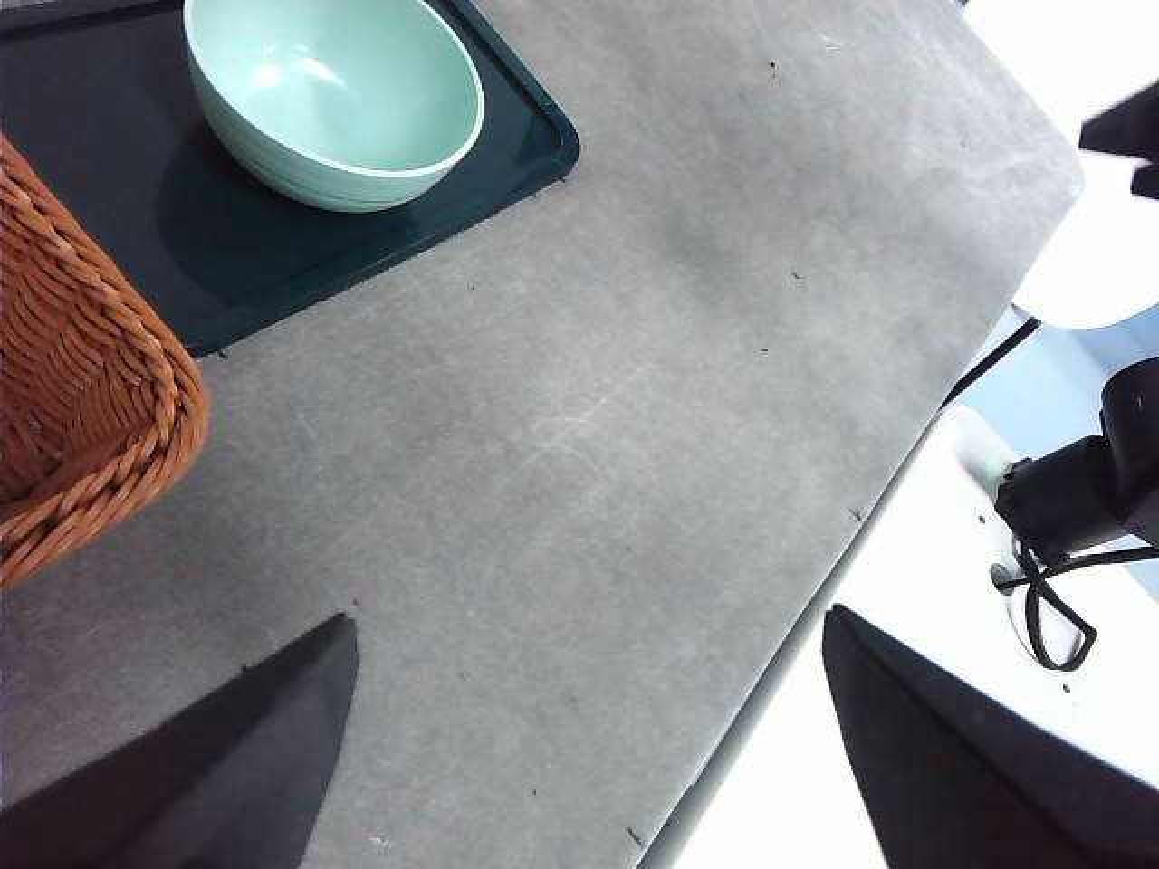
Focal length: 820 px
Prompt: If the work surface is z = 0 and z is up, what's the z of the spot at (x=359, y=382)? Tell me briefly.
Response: Relative to the work surface, the height of the spot at (x=359, y=382) is 0.0 inches.

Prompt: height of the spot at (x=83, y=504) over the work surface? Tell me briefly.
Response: The spot at (x=83, y=504) is 2.5 inches above the work surface.

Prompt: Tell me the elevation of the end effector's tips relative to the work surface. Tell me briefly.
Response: The tool tip's height over the work surface is 7.9 inches.

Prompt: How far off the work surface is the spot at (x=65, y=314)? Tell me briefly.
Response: Measured up from the work surface, the spot at (x=65, y=314) is at 1.9 inches.

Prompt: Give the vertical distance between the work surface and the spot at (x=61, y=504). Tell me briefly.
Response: The spot at (x=61, y=504) is 2.5 inches above the work surface.

